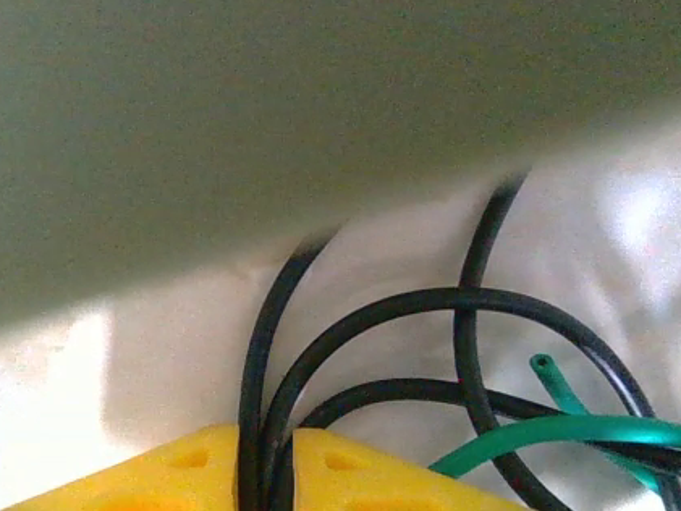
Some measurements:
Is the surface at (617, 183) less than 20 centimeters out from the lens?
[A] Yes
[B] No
A
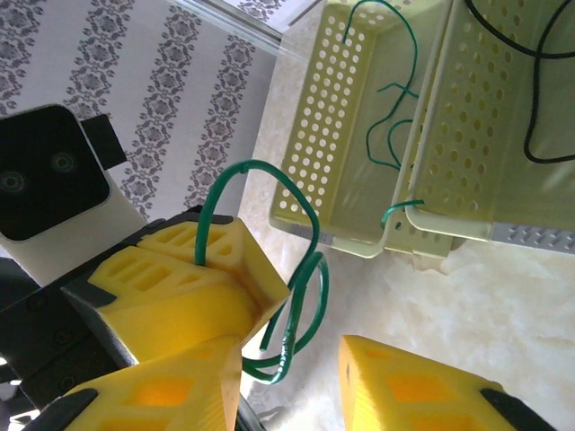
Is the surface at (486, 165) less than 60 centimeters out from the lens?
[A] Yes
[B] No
A
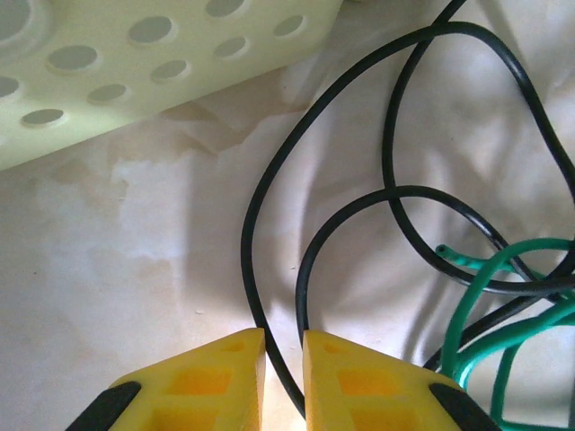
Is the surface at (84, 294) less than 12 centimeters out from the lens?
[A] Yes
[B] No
A
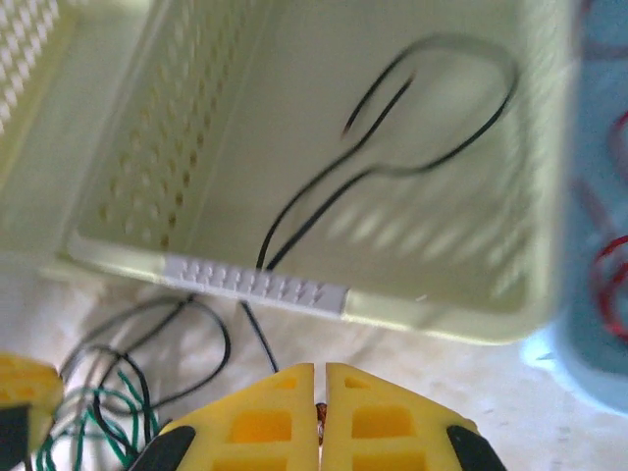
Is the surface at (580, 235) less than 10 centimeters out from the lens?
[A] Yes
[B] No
B
